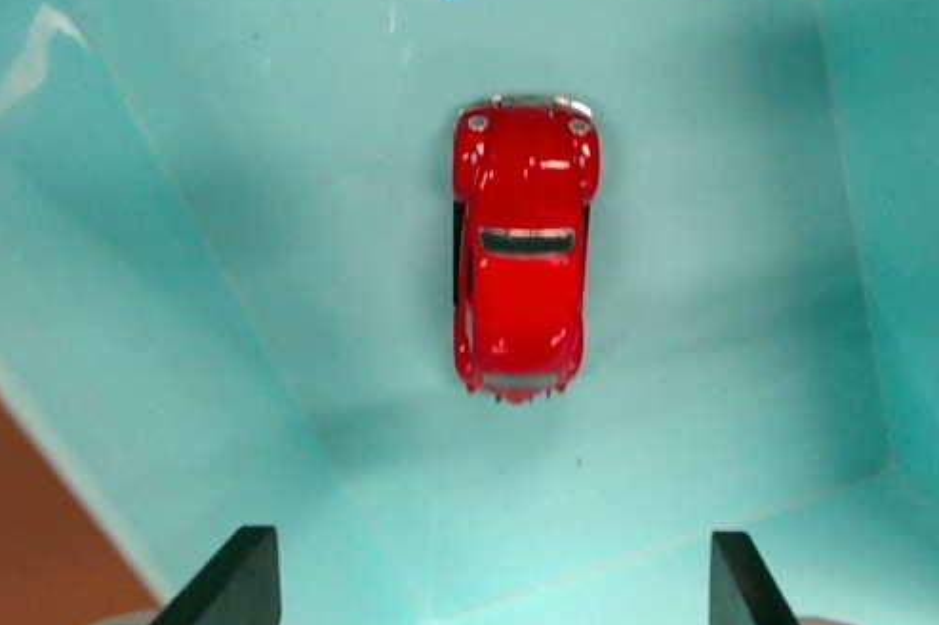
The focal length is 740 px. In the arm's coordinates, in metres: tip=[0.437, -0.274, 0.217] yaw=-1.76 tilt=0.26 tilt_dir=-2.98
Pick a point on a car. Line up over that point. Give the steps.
Car: at (526, 151)
Spot straight below the gripper: (491, 391)
Offset right in the image ≈ 0.013 m
Offset up in the image ≈ 0.074 m
Image right, in the arm's axes = (cos(yaw), sin(yaw)) = (cos(-1.76), sin(-1.76)) = (-0.188, -0.982)
Image up, in the arm's axes = (-sin(yaw), cos(yaw)) = (0.982, -0.188)
Move = offset right × image right + offset up × image up = 0.013 × (-0.188, -0.982) + 0.074 × (0.982, -0.188) = (0.070, -0.027) m
New position = tip + move = (0.437, -0.274) + (0.070, -0.027) = (0.507, -0.301) m
Distance to move = √(0.070² + (-0.027)²) = 0.075 m
Already lined up (within 0.02 m)? 0.075 ≥ 0.02, so no
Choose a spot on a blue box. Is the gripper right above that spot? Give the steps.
Blue box: at (759, 23)
Spot straight below the gripper: (491, 391)
Offset right in the image ≈ 0.088 m
Offset up in the image ≈ 0.106 m
Image right, in the arm's axes = (cos(yaw), sin(yaw)) = (cos(-1.76), sin(-1.76)) = (-0.188, -0.982)
Image up, in the arm's axes = (-sin(yaw), cos(yaw)) = (0.982, -0.188)
Move = offset right × image right + offset up × image up = 0.088 × (-0.188, -0.982) + 0.106 × (0.982, -0.188) = (0.088, -0.106) m
New position = tip + move = (0.437, -0.274) + (0.088, -0.106) = (0.525, -0.380) m
Distance to move = √(0.088² + (-0.106)²) = 0.138 m
Lined up (within 0.02 m)? 0.138 ≥ 0.02, so no
